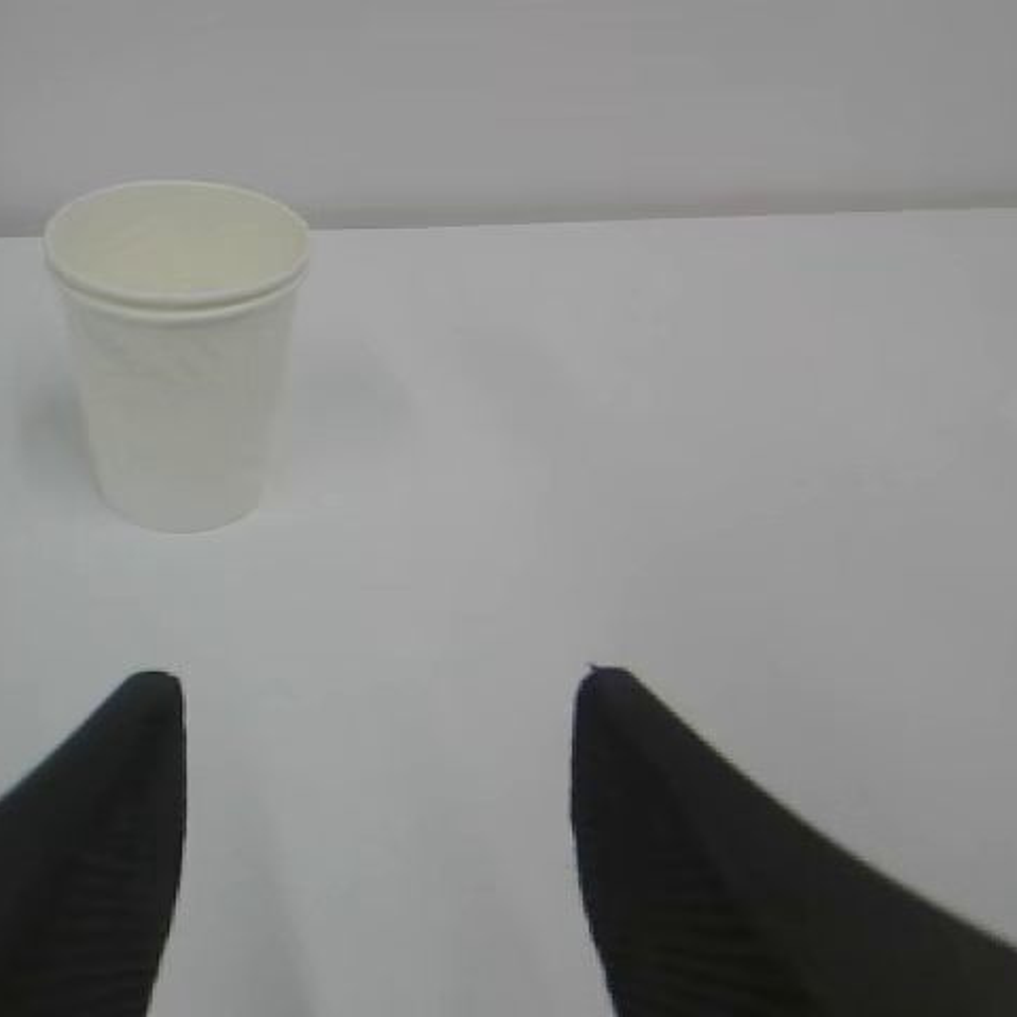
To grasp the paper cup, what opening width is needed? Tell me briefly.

The paper cup: about 5.8 cm.

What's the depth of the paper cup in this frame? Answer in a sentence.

It's about 26.6 cm away.

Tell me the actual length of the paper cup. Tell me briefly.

Maybe 10.0 cm.

